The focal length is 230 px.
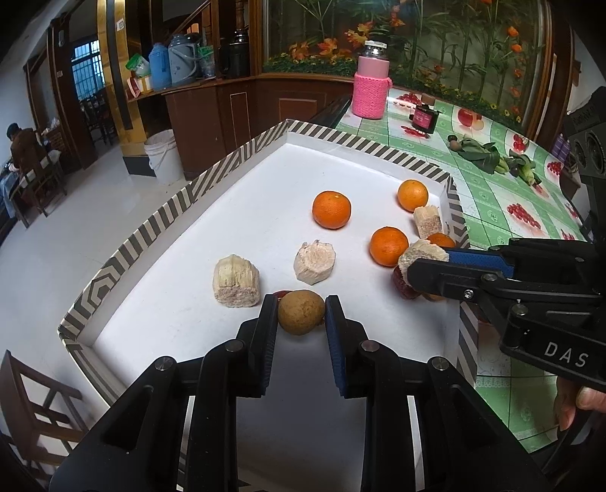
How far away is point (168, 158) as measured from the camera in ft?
4.73

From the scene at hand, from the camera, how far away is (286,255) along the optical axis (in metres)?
0.17

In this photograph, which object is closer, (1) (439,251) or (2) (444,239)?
(1) (439,251)

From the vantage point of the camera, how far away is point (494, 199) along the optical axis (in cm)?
27.2

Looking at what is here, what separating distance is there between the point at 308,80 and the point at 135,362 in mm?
1383

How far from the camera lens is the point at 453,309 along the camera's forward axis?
141 millimetres

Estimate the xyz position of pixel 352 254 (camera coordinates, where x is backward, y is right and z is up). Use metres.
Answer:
(-0.181, 0.041, -0.005)

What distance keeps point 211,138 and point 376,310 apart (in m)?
1.49

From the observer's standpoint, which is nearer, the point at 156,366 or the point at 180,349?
the point at 156,366

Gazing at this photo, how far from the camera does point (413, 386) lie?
62 mm

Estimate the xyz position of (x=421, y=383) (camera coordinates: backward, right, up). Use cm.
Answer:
(-6.1, 4.1, -4.6)

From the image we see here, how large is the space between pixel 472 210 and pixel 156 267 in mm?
358

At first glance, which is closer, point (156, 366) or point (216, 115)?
point (156, 366)

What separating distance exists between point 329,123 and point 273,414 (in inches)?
16.87

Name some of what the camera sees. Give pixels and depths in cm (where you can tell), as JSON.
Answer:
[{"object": "round tan longan", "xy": [300, 312], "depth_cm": 10.9}, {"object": "pink-sleeved bottle", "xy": [371, 81], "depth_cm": 38.1}, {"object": "green fruit-print tablecloth", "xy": [504, 197]}, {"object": "small dark jar", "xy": [424, 118], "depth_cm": 41.3}]

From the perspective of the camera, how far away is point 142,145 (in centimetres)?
143.8

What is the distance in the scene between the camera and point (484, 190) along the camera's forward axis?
0.29m

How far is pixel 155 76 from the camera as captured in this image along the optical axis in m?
0.99
